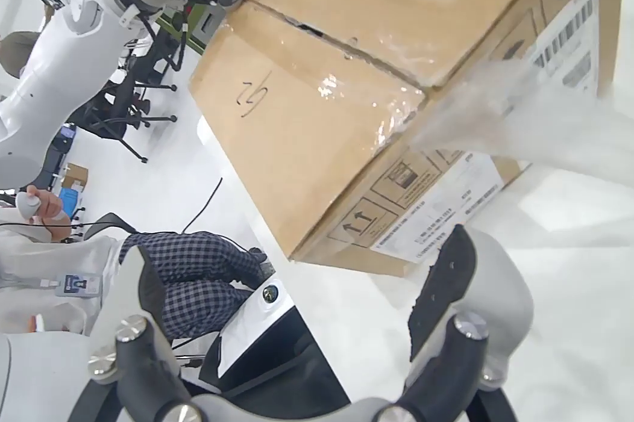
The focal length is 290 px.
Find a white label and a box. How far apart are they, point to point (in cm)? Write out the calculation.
White label: at (470, 182), depth ~ 20.7 cm
Box: at (318, 85), depth ~ 19.2 cm
Difference in the image plane ~ 13.0 cm
Depth difference = 20.7 - 19.2 = 1.5 cm
Straight-line distance = sqrt(difference in the image plane**2 + depth difference**2) = sqrt(13.0**2 + 1.5**2) = 13.1 cm
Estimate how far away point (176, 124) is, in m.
2.26
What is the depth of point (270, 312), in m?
0.73
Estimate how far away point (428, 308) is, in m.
0.09
